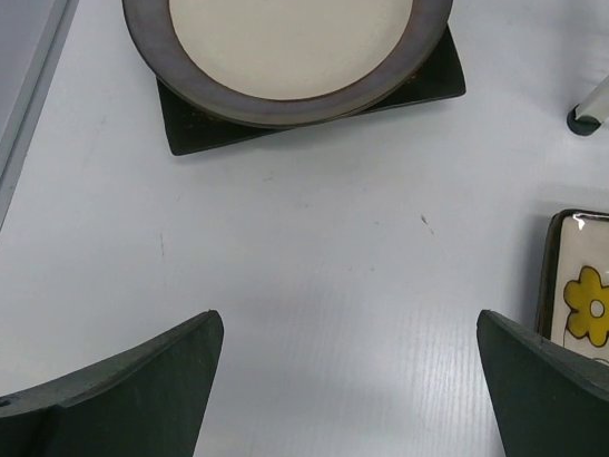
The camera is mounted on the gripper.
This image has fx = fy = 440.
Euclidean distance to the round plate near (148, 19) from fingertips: 27.0 cm
